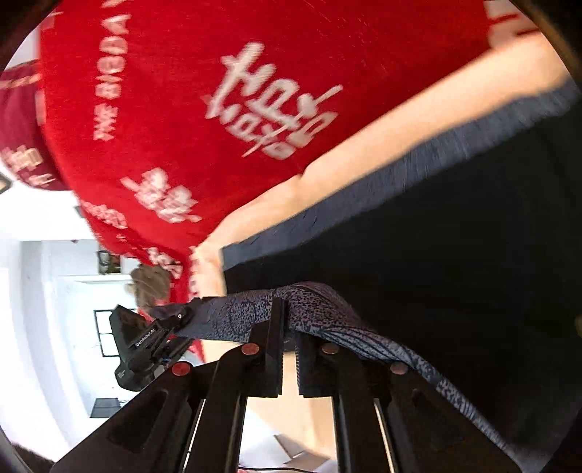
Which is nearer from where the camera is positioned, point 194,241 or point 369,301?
point 369,301

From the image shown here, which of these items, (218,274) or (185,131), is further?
(218,274)

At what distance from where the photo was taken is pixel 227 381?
0.198 ft

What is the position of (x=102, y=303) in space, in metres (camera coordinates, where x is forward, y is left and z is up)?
(3.149, 3.520, -1.086)

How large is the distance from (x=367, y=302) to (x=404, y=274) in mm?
48

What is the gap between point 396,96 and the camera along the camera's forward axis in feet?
0.56

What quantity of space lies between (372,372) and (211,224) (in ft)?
1.78

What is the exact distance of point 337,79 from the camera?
0.16 m

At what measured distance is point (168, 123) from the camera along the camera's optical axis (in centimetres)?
25.8

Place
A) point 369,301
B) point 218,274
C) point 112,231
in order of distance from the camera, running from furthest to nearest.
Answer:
point 112,231 → point 218,274 → point 369,301

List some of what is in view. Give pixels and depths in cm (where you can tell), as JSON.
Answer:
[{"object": "dark-framed window", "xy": [106, 331]}, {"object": "pants", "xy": [455, 237], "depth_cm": 14.1}]

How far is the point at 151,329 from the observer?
0.23 m

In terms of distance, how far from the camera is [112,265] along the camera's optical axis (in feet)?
7.55

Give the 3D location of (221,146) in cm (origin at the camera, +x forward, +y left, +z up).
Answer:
(29.4, 9.3, 14.6)

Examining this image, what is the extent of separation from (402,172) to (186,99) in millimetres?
264

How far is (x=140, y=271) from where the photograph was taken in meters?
1.24

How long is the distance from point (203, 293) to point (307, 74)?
60.5cm

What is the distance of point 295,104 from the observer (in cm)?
20.6
